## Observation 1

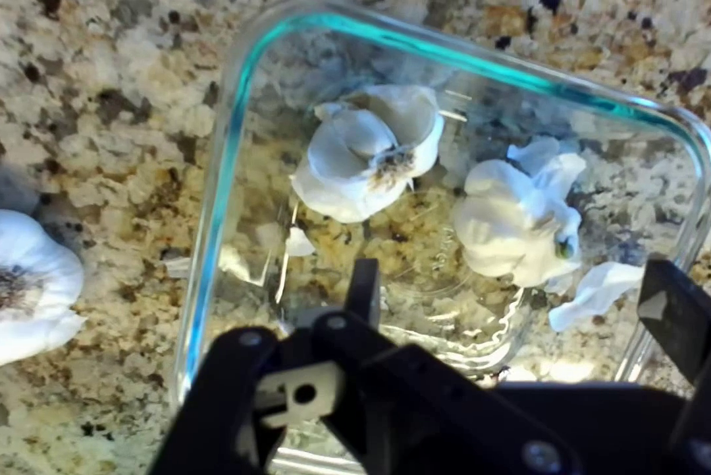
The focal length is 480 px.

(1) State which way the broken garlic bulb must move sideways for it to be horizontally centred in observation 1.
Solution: Left.
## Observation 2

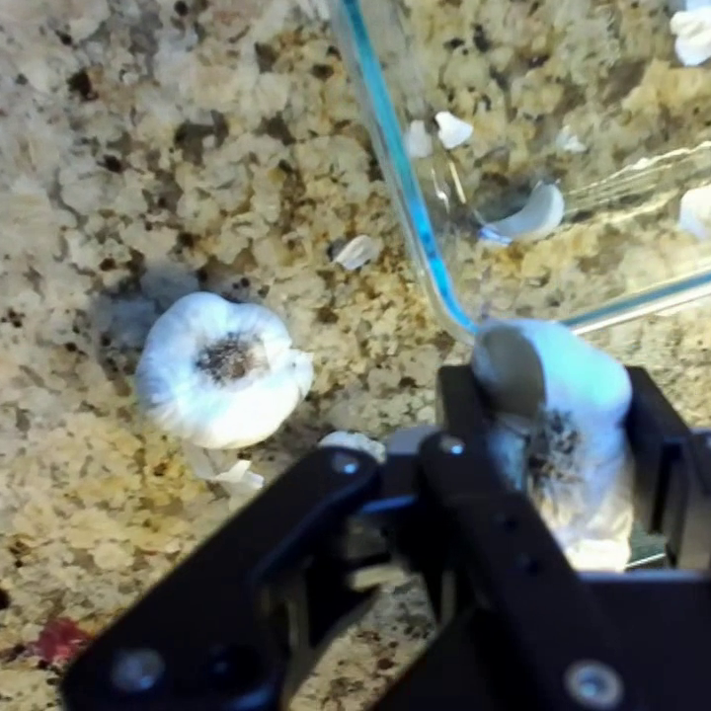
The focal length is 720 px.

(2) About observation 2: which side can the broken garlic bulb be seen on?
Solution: Left.
